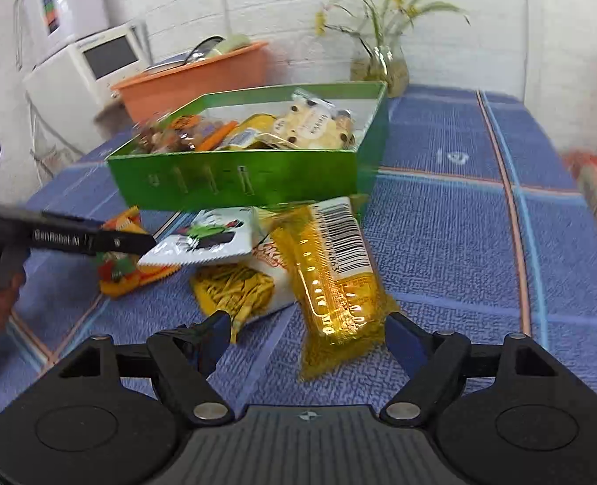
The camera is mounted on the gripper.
How far apart, point to point, are the surface at <372, 306> and the surface at <173, 305>, in cm?
Answer:
14.6
Check which of the surface at <173, 305> and the surface at <201, 31> is farther from the camera.
Answer:
surface at <201, 31>
Where along the depth axis is the surface at <504, 290>, counting from the camera, in cm?
Answer:
19.0
Please compute the straight-line distance between the surface at <454, 266> and the surface at <201, 31>. Give it in cm.
Answer:
81.8
What's the camera depth reading for the surface at <372, 306>, in cm?
Answer:
16.8
how far is the surface at <291, 320> from the surface at <519, 236> in real life
Give it in cm.
Answer:
19.2
Quick one: depth of the surface at <454, 266>, in cm?
Answer:
21.5
